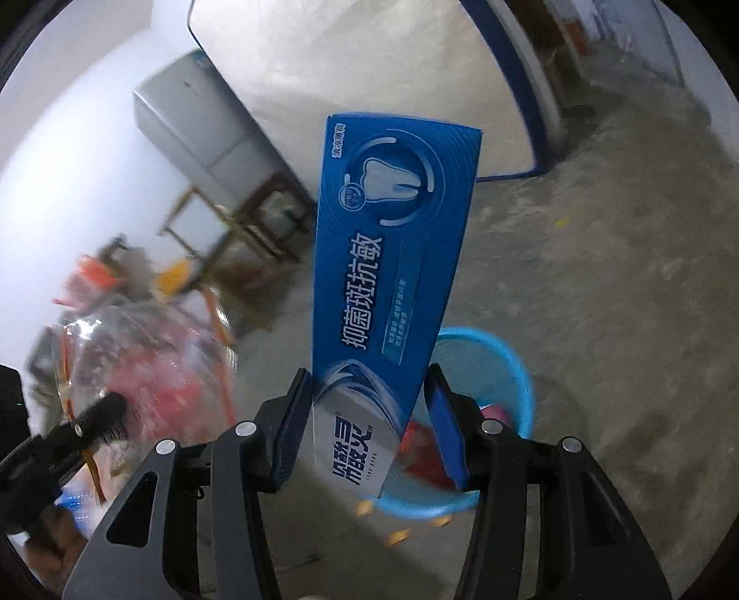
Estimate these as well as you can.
Distance of pixel (304, 241) from the lens? [m] No need to be exact. Answer in JSON.
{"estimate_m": 1.6}
What's the z-distance of pixel (241, 389) from the camera? [m] No need to be exact. Answer in JSON.
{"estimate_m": 1.0}
how far away is pixel (369, 392) from pixel (304, 241)
[m] No need to be exact. Answer in JSON.
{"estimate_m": 1.6}
Estimate the camera's range to pixel (369, 392). [m] No need to be exact. Answer in JSON.
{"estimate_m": 0.1}
